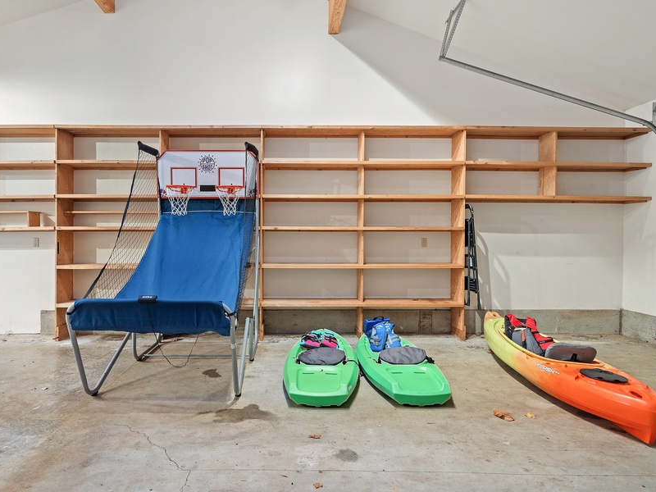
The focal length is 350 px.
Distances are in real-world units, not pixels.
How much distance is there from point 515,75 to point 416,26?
4.27 feet

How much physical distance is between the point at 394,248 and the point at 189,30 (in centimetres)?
357

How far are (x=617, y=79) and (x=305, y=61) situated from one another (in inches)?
136

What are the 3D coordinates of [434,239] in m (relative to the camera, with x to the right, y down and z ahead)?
(1.30, -0.09, 4.27)

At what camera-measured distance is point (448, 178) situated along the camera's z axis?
426 cm

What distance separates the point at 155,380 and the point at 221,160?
218 centimetres

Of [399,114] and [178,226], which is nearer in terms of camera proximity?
[178,226]

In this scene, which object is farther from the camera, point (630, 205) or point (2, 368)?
point (630, 205)

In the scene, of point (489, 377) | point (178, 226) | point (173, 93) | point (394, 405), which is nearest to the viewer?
point (394, 405)

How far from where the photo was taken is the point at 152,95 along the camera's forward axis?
13.4ft

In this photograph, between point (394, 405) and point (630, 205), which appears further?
point (630, 205)

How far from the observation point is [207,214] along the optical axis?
358cm

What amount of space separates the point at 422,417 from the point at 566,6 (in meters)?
3.78

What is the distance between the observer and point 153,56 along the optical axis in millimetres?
4097

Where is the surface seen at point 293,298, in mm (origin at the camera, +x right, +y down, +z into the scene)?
(-409, 631, 4130)

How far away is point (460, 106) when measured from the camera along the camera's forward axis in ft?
13.6

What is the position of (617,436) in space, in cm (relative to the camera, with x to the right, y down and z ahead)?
(174, 115, 209)

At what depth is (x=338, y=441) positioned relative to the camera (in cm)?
202

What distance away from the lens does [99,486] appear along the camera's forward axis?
1639 millimetres

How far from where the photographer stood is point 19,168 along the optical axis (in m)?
4.08

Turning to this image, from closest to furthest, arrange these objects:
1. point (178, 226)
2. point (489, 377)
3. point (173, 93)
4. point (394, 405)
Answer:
point (394, 405) → point (489, 377) → point (178, 226) → point (173, 93)

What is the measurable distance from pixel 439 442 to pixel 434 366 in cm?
70

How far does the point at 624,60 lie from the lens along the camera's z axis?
11.6ft
